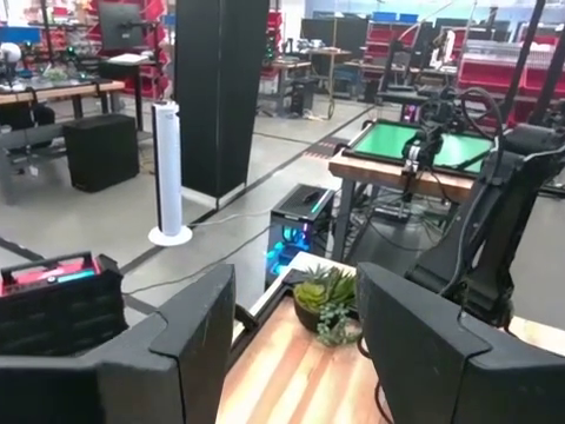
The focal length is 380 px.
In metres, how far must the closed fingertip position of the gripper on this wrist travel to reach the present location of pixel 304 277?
0.71

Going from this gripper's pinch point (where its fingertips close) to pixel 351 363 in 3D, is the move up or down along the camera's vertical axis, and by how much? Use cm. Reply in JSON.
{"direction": "down", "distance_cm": 24.6}

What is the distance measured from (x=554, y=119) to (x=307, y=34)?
14.780 ft

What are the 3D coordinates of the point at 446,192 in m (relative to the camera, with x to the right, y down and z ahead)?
(0.698, -0.083, 1.651)

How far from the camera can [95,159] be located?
330.7cm

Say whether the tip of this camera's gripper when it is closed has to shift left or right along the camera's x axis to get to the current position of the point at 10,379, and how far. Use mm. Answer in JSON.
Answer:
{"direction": "left", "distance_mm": 30}

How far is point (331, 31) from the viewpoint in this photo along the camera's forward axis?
18.736ft

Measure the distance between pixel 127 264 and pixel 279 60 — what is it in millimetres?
4404

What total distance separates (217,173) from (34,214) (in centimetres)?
147.0

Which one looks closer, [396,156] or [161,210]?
[396,156]

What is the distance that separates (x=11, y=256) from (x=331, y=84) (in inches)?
190.53

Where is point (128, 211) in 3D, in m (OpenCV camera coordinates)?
(-1.255, -0.005, 3.053)

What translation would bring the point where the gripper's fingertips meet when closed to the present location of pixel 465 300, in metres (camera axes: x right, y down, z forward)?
(0.276, 0.117, 0.485)

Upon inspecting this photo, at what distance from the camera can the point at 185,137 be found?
10.690 feet

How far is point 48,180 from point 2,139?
2.010 feet

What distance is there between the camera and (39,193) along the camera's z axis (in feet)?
10.53

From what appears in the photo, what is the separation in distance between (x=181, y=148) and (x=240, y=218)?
0.85 meters

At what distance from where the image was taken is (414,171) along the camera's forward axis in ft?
5.54

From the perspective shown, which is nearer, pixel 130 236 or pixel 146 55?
pixel 130 236

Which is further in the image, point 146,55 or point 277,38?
point 277,38

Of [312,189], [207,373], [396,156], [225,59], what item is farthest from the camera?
[225,59]

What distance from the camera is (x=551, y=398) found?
0.04m

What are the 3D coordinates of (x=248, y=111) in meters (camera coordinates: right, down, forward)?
(-0.302, -0.897, 3.396)

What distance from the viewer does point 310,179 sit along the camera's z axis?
160.34 inches

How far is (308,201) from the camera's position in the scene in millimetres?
2149

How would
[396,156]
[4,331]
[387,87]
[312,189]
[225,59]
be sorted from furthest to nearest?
1. [387,87]
2. [225,59]
3. [312,189]
4. [396,156]
5. [4,331]

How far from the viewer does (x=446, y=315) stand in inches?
2.94
